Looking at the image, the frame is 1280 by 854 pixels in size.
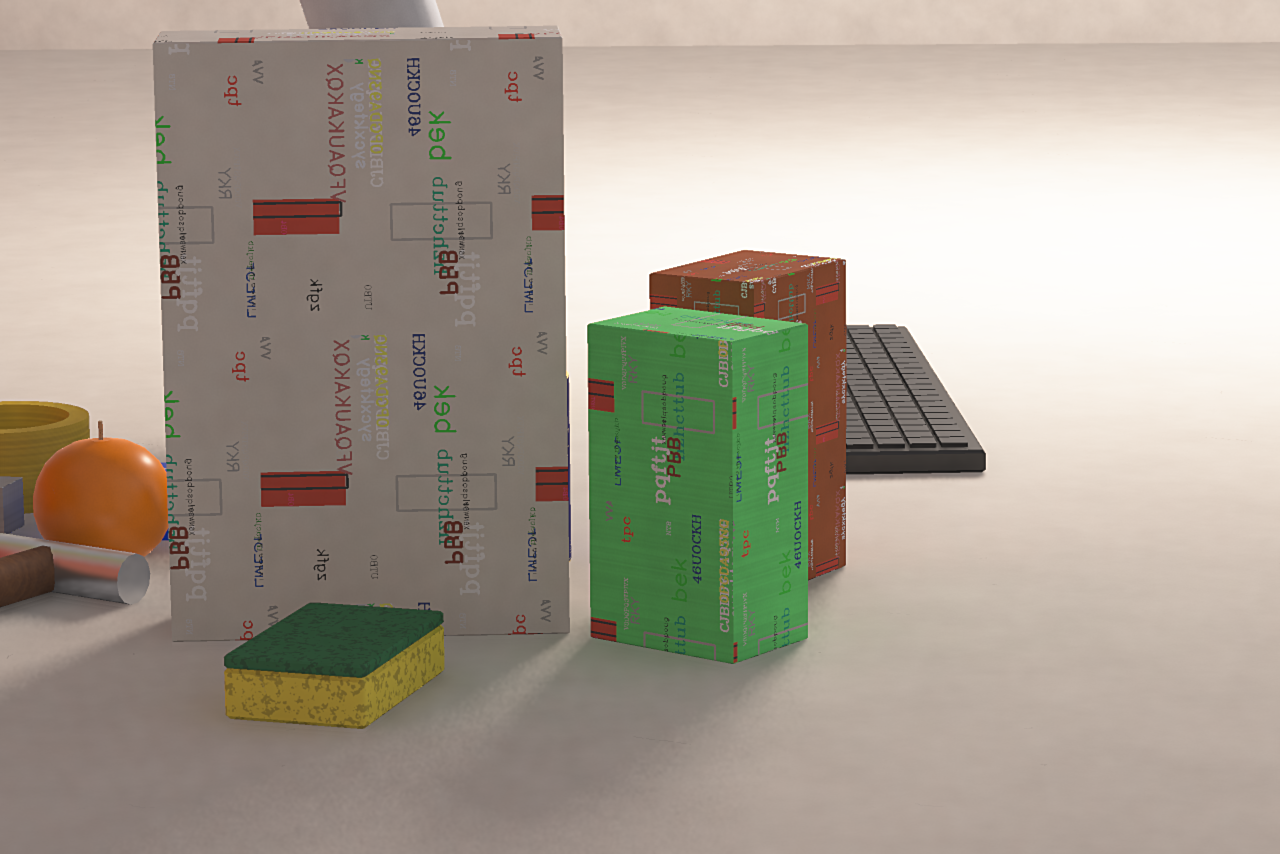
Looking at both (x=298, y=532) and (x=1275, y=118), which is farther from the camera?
(x=1275, y=118)

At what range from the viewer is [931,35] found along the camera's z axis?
4.819m

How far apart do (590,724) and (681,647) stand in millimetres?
133

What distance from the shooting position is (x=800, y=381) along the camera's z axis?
1.971 m

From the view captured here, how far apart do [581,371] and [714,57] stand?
6.604ft

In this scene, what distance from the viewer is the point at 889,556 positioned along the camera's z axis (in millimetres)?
2178

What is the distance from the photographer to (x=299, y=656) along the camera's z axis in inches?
73.06

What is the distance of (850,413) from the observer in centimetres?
248.6

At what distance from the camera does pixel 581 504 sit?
2.314 metres

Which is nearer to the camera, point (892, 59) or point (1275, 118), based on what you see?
point (1275, 118)

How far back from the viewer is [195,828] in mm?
1695

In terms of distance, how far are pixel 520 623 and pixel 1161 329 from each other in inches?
38.31

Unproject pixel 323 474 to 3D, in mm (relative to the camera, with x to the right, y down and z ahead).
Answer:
(-158, 24, 1994)

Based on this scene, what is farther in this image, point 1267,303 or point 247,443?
point 1267,303

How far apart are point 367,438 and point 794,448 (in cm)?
21.3

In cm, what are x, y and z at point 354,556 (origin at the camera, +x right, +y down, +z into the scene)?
(-14.3, 6.5, 200.3)

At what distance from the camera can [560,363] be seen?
198.9 cm
